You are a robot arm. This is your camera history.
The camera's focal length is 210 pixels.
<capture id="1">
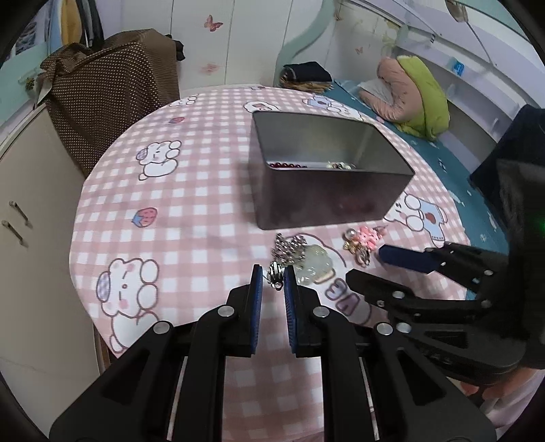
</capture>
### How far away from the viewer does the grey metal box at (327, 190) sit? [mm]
156

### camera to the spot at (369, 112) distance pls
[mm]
1210

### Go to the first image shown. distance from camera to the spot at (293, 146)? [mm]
228

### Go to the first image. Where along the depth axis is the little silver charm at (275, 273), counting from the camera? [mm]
132

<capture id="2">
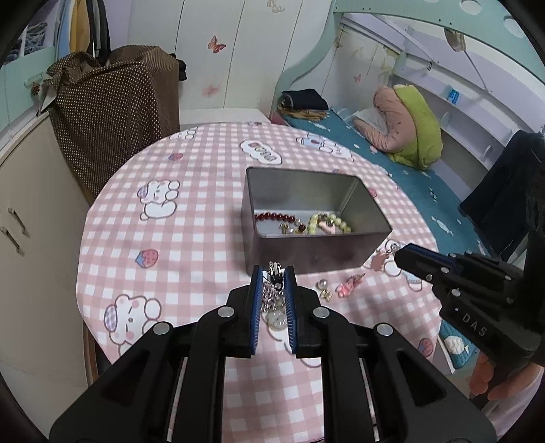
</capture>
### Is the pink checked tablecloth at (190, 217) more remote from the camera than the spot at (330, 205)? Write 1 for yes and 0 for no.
0

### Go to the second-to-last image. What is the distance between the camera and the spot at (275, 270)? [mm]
133

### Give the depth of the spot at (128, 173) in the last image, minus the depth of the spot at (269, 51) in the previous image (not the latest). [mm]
-877

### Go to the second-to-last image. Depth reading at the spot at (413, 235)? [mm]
205

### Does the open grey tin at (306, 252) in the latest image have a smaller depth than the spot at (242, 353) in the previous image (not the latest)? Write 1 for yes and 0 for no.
0

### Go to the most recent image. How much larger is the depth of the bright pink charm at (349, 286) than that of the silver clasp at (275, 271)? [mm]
77

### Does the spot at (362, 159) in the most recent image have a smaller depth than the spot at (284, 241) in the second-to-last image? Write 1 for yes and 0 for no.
0

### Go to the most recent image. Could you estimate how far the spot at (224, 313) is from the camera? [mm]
72

